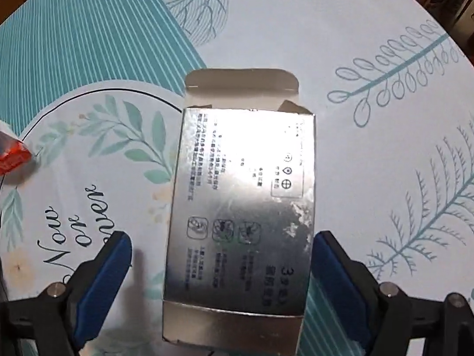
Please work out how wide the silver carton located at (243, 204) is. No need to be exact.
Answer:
0.06 m
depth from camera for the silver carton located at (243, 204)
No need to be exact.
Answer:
0.11 m
